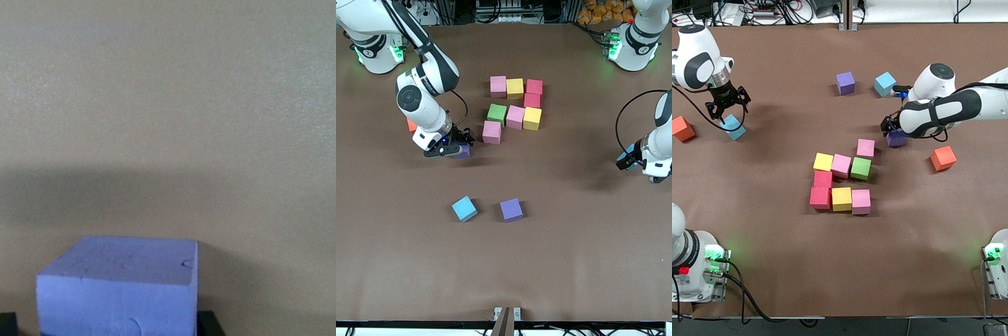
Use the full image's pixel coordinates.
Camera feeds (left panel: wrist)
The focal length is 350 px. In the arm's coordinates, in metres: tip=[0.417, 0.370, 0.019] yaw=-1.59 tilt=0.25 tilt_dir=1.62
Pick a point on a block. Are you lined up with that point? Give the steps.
Block: at (116, 318)
Going straight down, the gripper lands at: (107, 319)
Offset right in the image ~ 0.014 m
Offset up in the image ~ 0.019 m
Image right, in the arm's axes = (cos(yaw), sin(yaw)) = (cos(-1.59), sin(-1.59)) = (-0.019, -1.000)
Image up, in the arm's axes = (-sin(yaw), cos(yaw)) = (1.000, -0.019)
Move = offset right * image right + offset up * image up = 0.014 * (-0.019, -1.000) + 0.019 * (1.000, -0.019) = (0.019, -0.014) m
New position = tip + move = (0.417, 0.370) + (0.019, -0.014) = (0.436, 0.356) m
Distance to move = sqrt(0.019**2 + (-0.014)**2) = 0.024 m
Lined up (within 0.02 m)? 0.024 >= 0.02, so no
